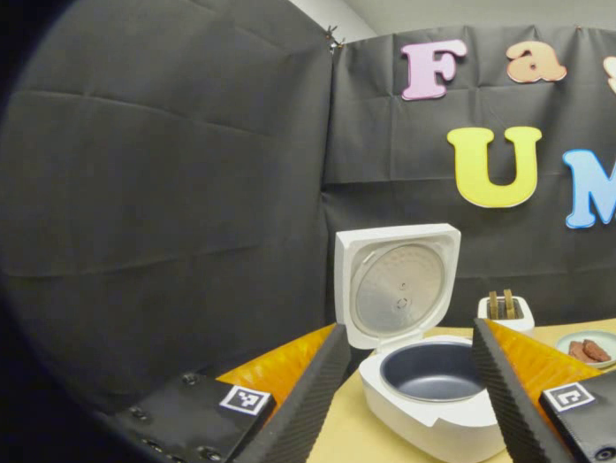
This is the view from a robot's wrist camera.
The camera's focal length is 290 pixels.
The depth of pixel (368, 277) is 473 millimeters.
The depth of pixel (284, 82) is 997 millimeters.
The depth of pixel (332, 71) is 1253 millimeters.
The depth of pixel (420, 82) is 972 millimeters.
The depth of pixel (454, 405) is 305 millimeters.
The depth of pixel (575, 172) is 615 millimeters.
